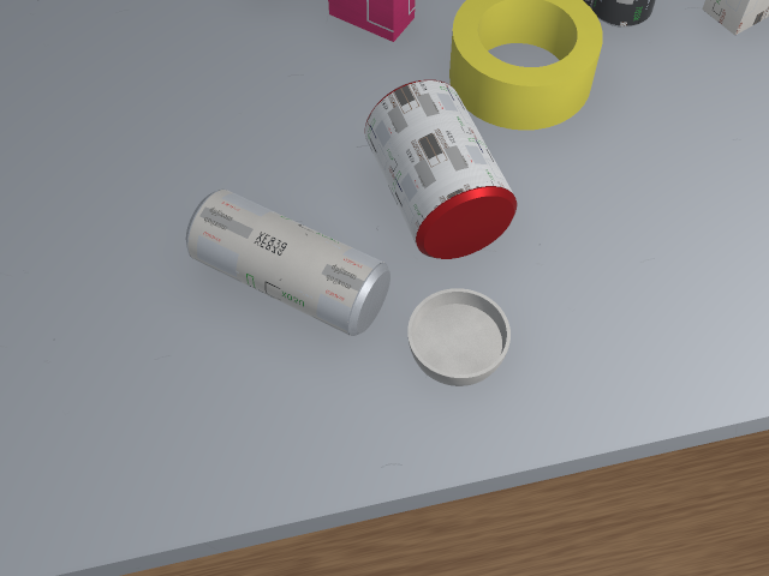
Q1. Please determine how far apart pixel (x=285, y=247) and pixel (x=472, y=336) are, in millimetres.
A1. 138 mm

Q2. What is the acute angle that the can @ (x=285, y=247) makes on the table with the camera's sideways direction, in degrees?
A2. 29 degrees

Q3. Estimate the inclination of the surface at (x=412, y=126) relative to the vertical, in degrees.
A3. 67 degrees

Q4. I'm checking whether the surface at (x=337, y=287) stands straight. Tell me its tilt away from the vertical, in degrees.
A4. 59 degrees

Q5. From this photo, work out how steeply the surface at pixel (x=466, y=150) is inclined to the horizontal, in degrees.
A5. 18 degrees

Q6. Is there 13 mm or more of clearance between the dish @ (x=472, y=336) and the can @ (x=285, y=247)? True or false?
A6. true

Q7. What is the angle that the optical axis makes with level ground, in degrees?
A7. 58 degrees

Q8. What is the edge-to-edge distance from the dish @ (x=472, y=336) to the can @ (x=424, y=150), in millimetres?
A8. 28 mm

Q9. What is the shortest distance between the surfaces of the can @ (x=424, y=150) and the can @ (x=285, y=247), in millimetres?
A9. 26 mm

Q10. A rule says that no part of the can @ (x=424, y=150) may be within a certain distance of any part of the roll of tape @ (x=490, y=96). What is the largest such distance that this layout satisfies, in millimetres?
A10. 27 mm

